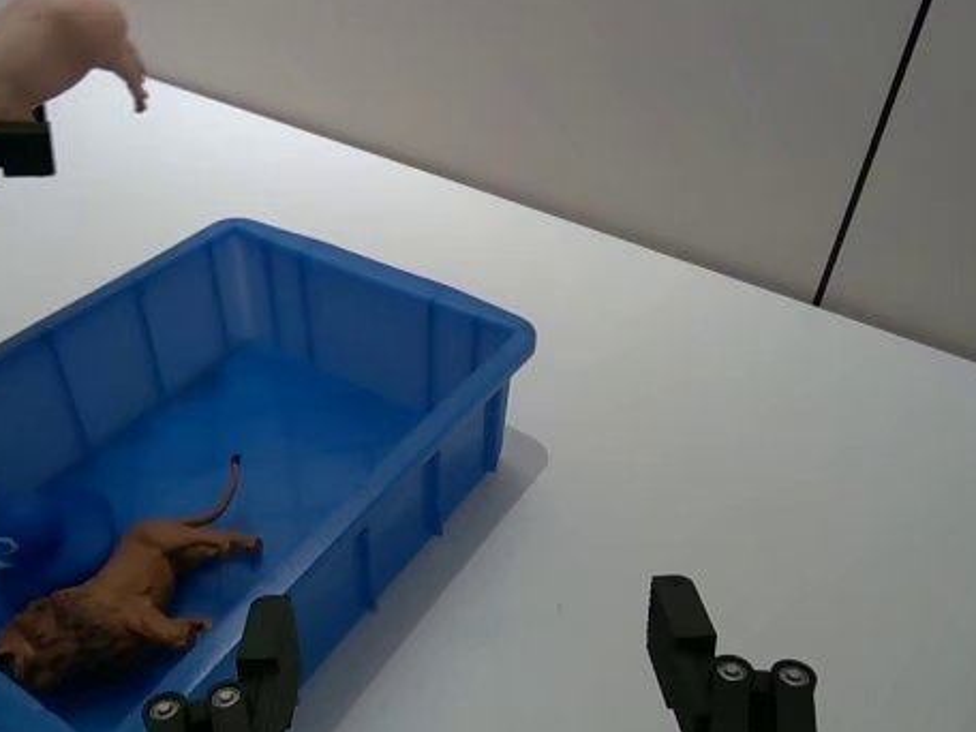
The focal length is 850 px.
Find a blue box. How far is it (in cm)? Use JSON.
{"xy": [354, 377], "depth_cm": 43.4}
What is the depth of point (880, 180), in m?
0.470
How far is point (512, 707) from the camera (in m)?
0.304
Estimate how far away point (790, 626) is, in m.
0.336
